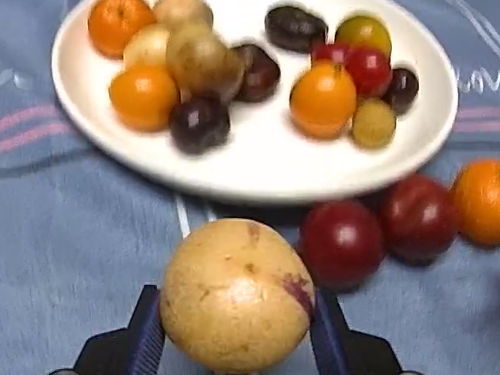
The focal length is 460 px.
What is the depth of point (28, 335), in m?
0.173
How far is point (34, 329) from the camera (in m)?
0.175
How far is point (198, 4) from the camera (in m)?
0.304
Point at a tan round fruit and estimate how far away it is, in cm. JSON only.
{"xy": [237, 294], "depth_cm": 10.4}
